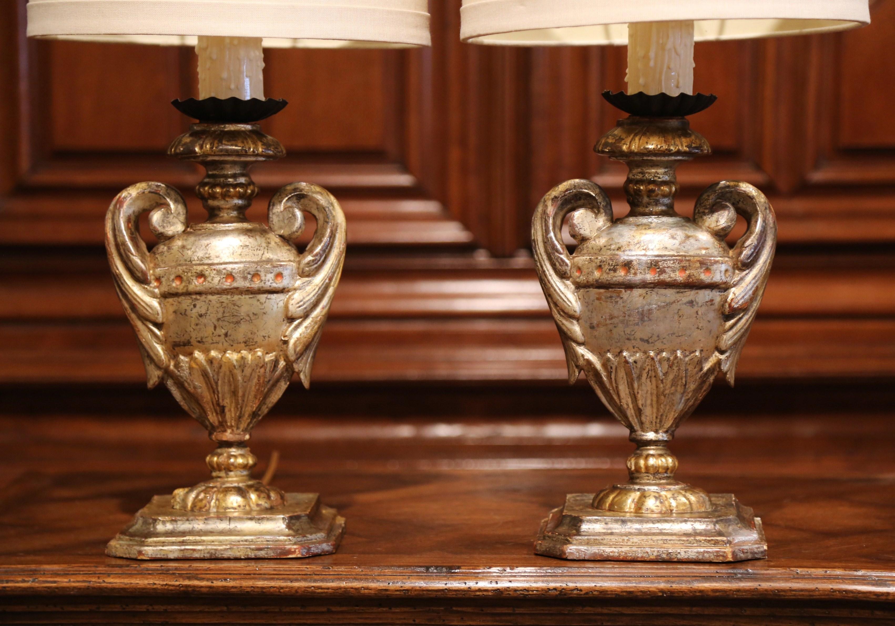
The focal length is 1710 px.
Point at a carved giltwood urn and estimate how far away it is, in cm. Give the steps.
Pixel: (653, 338)
Edges: (653, 119), (653, 560)
Apparent size = 560 - 119 = 441 px
True size: about 26.8 cm
Distance from the camera = focal length * true size / apparent size = 1710 * 26.8 / 441 = 103.9 cm
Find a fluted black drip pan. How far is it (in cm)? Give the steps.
Pixel: (660, 103)
Edges: (606, 100), (713, 103)
Apparent size = sqrt((713 - 606)^2 + (103 - 100)^2) = 107 px
True size: about 6.5 cm
Distance from the camera = focal length * true size / apparent size = 1710 * 6.5 / 107 = 103.9 cm
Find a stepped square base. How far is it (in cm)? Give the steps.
Pixel: (231, 531)
Edges: (109, 542), (344, 528)
Apparent size = sqrt((344 - 109)^2 + (542 - 528)^2) = 235 px
True size: about 14.5 cm
Distance from the camera = focal length * true size / apparent size = 1710 * 14.5 / 235 = 105.5 cm
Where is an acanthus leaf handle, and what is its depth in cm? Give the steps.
Pixel: (309, 265)
Edges: (307, 385), (310, 185)
Apparent size = sqrt((310 - 307)^2 + (385 - 185)^2) = 200 px
True size: about 12.5 cm
Distance from the camera = focal length * true size / apparent size = 1710 * 12.5 / 200 = 106.9 cm
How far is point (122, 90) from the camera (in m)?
1.441
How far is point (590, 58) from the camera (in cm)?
142.3
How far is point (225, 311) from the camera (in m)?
1.038
